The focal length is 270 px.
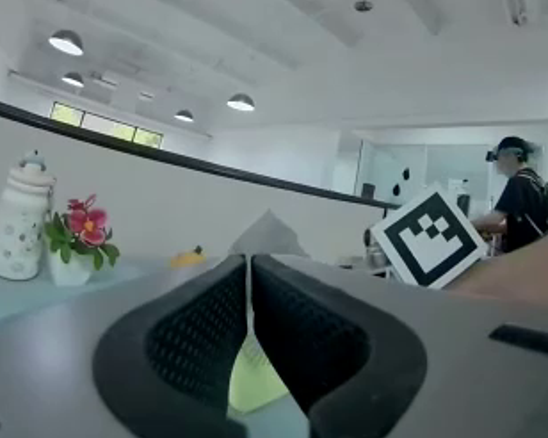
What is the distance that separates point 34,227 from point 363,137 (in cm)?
553.1

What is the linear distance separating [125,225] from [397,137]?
5291mm

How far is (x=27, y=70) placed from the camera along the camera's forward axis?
3647mm

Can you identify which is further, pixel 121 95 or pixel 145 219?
pixel 121 95

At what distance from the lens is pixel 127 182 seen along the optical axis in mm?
558

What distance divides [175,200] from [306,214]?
482 millimetres

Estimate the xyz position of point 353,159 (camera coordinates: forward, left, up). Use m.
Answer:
(5.181, -1.580, 1.115)

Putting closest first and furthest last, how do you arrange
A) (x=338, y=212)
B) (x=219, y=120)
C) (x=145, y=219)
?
(x=145, y=219) → (x=338, y=212) → (x=219, y=120)

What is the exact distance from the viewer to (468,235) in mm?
184

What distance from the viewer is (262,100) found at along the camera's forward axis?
558.5cm

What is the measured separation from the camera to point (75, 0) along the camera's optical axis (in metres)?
2.755

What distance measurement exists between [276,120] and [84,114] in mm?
4193

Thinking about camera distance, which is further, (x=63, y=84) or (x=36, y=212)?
(x=63, y=84)

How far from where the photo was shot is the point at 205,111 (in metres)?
5.949

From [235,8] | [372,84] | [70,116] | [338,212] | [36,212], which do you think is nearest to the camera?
[36,212]

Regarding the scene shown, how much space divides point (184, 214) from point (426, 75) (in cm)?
414.8

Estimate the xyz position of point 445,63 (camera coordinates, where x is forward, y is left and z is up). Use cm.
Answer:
(310.3, -256.3, 202.0)

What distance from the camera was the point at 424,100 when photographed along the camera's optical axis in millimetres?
3398

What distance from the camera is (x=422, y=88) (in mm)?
3389

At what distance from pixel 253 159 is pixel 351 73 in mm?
2626

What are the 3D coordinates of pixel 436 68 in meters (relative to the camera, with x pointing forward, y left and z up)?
(3.205, -2.456, 1.987)

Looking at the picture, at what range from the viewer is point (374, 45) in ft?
11.920

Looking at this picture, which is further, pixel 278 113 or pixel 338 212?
pixel 278 113
